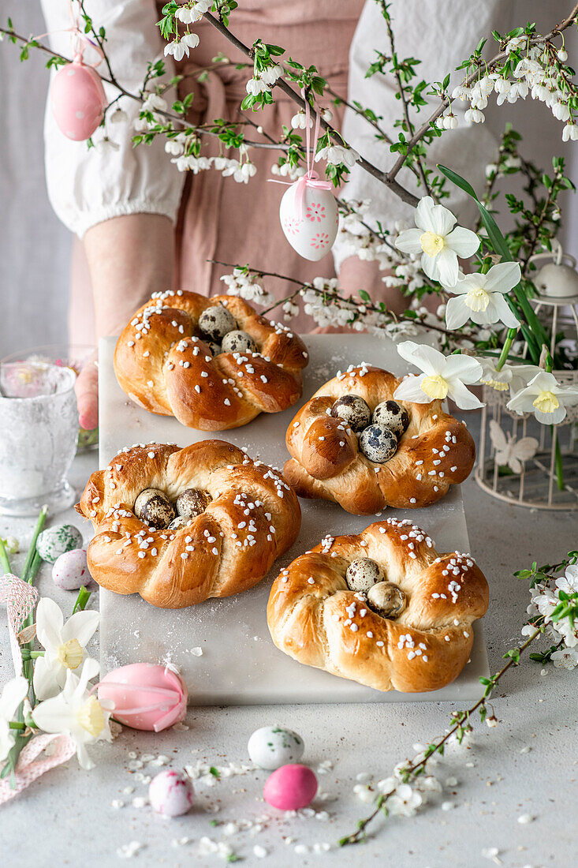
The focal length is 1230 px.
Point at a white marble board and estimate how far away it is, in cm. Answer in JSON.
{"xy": [244, 613], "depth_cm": 84.8}
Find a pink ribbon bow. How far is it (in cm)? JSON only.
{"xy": [310, 173], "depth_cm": 89.8}
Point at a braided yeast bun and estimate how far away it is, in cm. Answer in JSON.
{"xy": [205, 539], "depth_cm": 82.3}
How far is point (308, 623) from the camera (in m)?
0.794
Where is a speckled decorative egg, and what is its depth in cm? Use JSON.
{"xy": [274, 746], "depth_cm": 75.3}
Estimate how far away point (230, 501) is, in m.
0.845
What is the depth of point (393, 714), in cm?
81.0
